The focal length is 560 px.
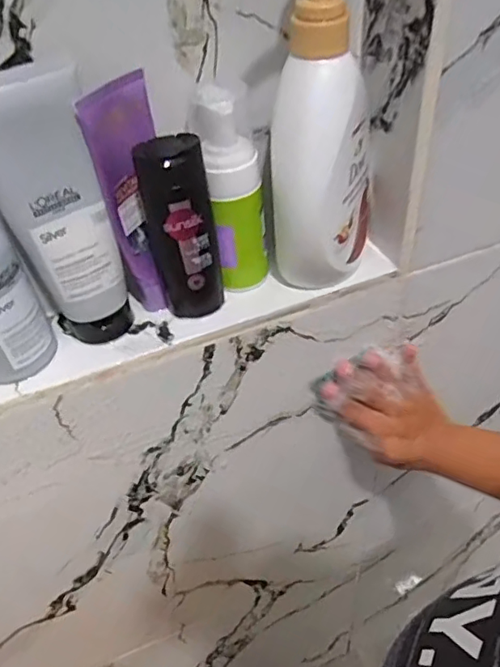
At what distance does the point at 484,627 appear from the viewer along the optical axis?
244 mm

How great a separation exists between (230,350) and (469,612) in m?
0.252

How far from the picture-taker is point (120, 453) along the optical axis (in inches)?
18.47

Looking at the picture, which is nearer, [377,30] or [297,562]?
[377,30]

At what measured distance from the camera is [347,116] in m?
0.381

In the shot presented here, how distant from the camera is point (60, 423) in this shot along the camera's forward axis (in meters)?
0.421

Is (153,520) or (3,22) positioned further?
(153,520)

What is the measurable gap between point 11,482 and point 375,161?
0.382m

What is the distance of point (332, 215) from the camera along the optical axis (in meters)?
0.406

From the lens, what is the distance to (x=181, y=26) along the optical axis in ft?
1.220

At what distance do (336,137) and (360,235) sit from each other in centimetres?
8.3

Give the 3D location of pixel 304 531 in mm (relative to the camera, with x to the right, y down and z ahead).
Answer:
(72, 261, 701)

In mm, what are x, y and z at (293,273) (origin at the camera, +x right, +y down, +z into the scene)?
(34, -44, 441)

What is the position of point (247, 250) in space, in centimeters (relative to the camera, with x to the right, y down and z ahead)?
(-0.1, -6.1, 44.3)

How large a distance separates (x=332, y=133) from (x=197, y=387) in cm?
21.1

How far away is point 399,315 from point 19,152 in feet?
1.046

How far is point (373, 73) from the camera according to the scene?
0.419 meters

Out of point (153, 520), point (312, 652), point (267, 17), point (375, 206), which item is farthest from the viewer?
point (312, 652)

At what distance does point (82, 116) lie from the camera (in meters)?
0.345

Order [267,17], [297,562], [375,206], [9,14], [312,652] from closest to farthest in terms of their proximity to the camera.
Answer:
1. [9,14]
2. [267,17]
3. [375,206]
4. [297,562]
5. [312,652]

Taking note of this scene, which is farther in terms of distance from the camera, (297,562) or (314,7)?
(297,562)

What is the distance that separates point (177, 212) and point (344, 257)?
0.131 meters

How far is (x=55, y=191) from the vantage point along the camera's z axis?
36.3 centimetres
